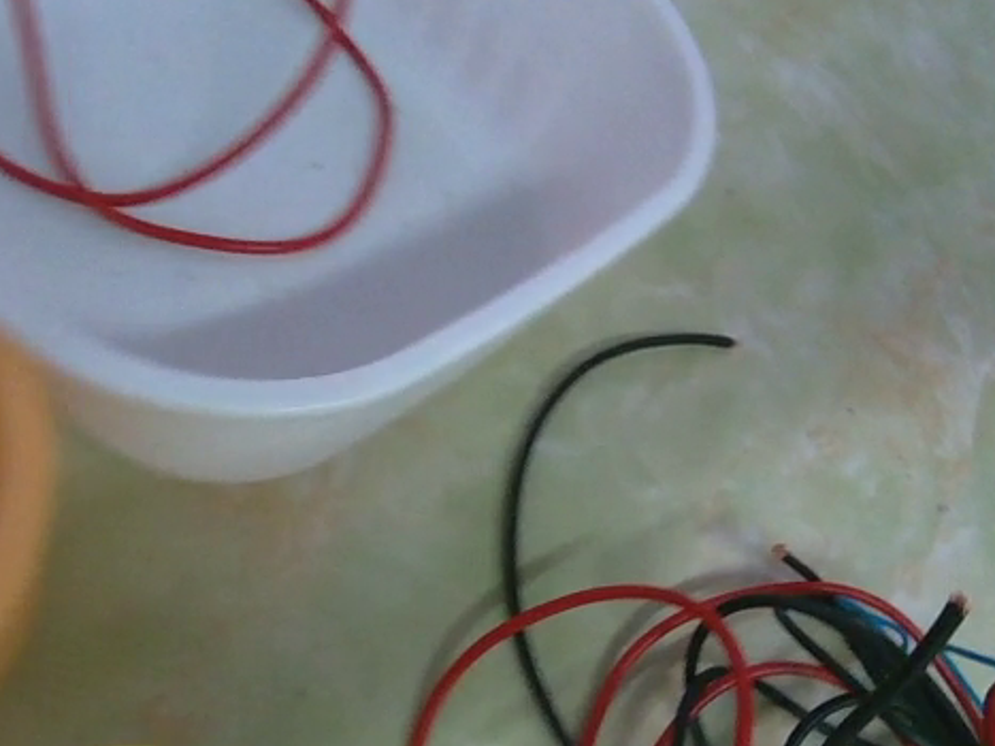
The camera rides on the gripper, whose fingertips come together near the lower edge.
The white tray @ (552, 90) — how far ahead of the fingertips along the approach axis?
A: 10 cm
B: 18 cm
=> B
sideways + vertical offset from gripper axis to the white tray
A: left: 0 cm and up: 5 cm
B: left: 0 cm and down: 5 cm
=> A
